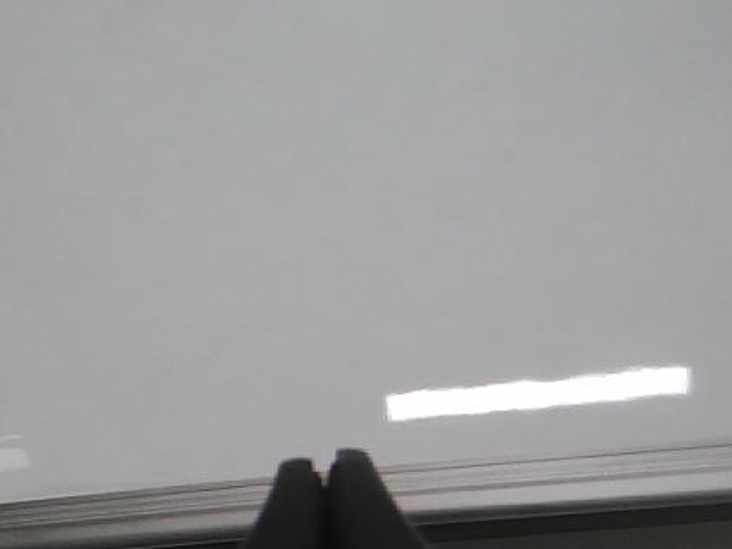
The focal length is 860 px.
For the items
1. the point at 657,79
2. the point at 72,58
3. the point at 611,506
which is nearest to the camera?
the point at 611,506

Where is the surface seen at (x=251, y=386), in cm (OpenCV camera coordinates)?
(-4.4, 4.3, 32.7)

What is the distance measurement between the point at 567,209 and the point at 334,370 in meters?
0.11

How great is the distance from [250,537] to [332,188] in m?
0.26

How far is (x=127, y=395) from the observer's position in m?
0.33

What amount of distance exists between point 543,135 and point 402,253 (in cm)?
7.0

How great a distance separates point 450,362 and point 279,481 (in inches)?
8.66

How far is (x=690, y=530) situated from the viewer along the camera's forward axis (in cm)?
31.6

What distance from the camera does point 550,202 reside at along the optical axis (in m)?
0.33

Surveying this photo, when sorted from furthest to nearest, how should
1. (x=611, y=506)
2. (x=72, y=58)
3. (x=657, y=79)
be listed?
1. (x=72, y=58)
2. (x=657, y=79)
3. (x=611, y=506)

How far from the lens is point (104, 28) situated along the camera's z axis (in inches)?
14.29

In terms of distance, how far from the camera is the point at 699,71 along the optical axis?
12.99 inches

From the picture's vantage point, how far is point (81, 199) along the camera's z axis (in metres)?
0.35

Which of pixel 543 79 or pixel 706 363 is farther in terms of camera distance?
pixel 543 79

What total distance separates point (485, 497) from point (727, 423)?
3.43 inches

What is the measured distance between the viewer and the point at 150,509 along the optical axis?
32.0 cm

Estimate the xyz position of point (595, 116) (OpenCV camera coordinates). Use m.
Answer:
(0.087, -0.060, 0.332)

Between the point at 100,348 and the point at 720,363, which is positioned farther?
the point at 100,348

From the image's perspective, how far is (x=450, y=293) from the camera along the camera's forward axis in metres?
0.33

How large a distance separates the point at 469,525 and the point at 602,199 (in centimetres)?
13.0

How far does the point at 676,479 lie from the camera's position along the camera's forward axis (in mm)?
303

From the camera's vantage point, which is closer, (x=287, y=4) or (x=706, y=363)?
(x=706, y=363)

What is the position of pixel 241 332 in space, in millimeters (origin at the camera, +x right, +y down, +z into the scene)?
(-49, 23, 332)
